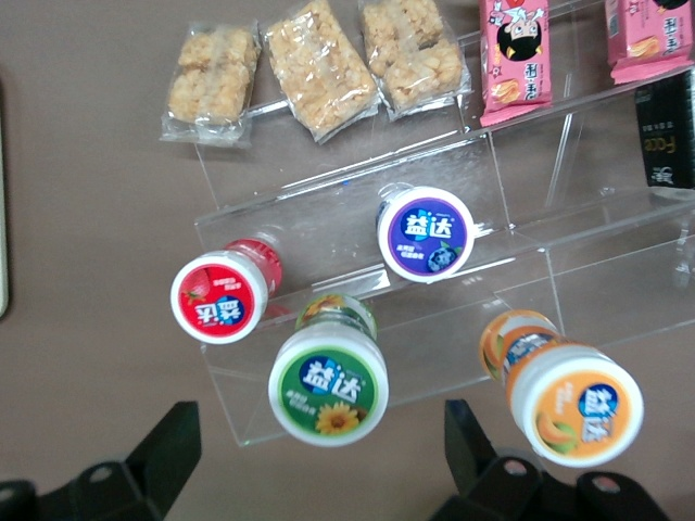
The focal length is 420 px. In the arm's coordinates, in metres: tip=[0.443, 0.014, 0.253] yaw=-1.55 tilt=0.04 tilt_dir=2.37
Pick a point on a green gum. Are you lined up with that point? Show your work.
Green gum: at (327, 385)
Spot straight below the gripper: (332, 370)
Error right in the image ≈ -0.002 m
Error up in the image ≈ -0.008 m
Image right, in the arm's axes = (cos(yaw), sin(yaw)) = (cos(-1.55), sin(-1.55)) = (0.021, -1.000)
Image up, in the arm's axes = (-sin(yaw), cos(yaw)) = (1.000, 0.021)
Move = error right × image right + error up × image up = -0.002 × (0.021, -1.000) + (-0.008) × (1.000, 0.021) = (-0.008, 0.002) m
New position = tip + move = (0.443, 0.014) + (-0.008, 0.002) = (0.435, 0.016) m
Distance to move = √((-0.008)² + 0.002²) = 0.008 m
Lined up (within 0.02 m)? 0.008 < 0.02, so yes
